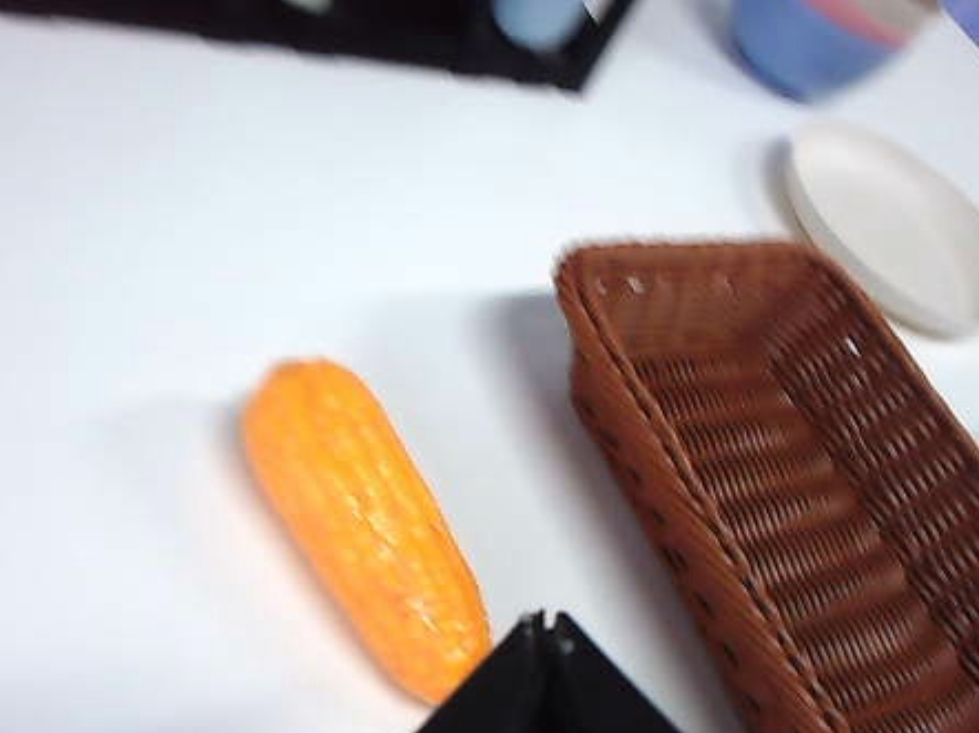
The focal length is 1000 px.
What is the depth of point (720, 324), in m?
0.494
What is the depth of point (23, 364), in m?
0.349
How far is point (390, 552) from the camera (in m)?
0.317
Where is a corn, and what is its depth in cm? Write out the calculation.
Pixel: (335, 470)
Edges: (310, 562), (430, 492)
Size in the image = √((430 − 310)² + (562 − 492)²) = 139 px
Real size ≈ 4.5 cm
Distance = focal length × real size / size in the image = 1000 × 4.5 / 139 = 32.4 cm
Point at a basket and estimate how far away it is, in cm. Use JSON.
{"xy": [931, 680], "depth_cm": 43.2}
